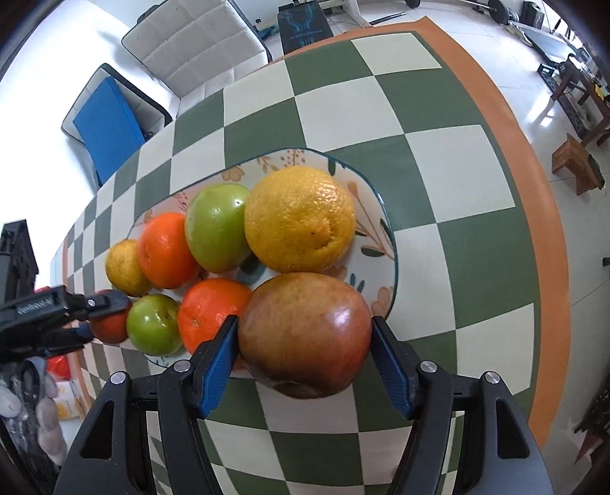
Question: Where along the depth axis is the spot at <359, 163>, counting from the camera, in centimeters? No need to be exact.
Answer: Estimated at 16 centimeters.

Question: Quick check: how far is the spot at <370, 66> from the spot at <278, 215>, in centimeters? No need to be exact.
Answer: Looks like 19 centimeters.

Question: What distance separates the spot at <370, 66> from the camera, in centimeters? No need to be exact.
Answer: Around 16 centimeters.

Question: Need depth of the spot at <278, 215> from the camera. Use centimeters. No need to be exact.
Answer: The depth is 10 centimeters.

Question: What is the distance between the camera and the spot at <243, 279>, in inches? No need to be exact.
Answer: Approximately 7 inches.

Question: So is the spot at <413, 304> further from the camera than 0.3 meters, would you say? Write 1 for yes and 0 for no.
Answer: 0

